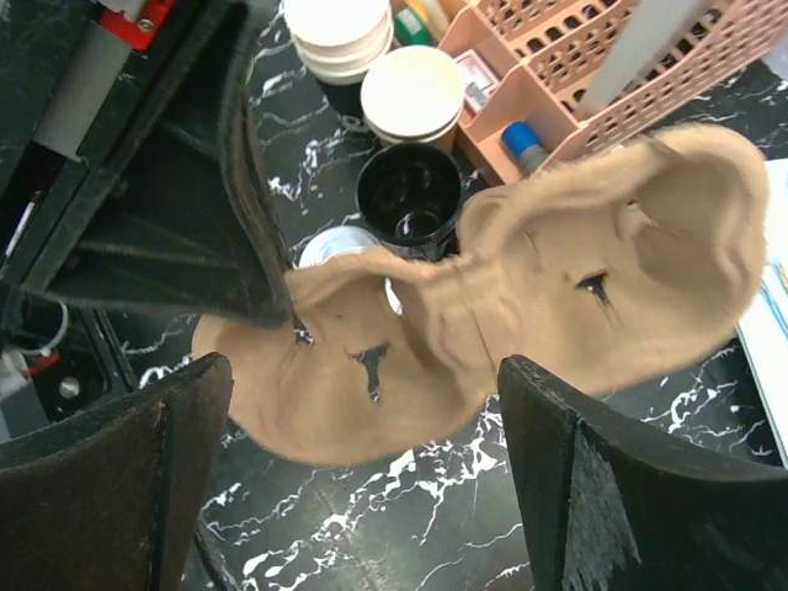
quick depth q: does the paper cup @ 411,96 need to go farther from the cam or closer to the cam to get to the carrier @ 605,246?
Closer
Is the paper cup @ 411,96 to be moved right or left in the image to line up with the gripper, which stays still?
Left
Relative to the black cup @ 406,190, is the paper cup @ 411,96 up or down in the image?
Up
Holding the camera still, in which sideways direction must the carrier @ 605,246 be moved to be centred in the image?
Left
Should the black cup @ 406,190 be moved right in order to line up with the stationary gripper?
No
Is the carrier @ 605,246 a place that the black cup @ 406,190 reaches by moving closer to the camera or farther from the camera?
Closer
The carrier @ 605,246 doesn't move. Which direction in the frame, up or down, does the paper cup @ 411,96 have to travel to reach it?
Down
